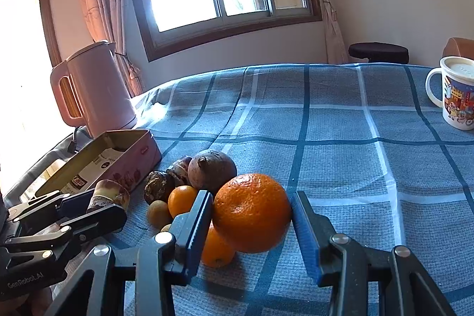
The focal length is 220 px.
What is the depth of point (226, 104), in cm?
41.8
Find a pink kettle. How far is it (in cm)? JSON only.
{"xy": [97, 85], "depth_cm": 39.3}
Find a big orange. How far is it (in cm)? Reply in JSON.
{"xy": [250, 208], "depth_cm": 10.4}
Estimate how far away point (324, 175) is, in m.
0.223
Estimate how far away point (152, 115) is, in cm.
47.3
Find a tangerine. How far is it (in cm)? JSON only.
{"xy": [181, 198], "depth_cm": 19.2}
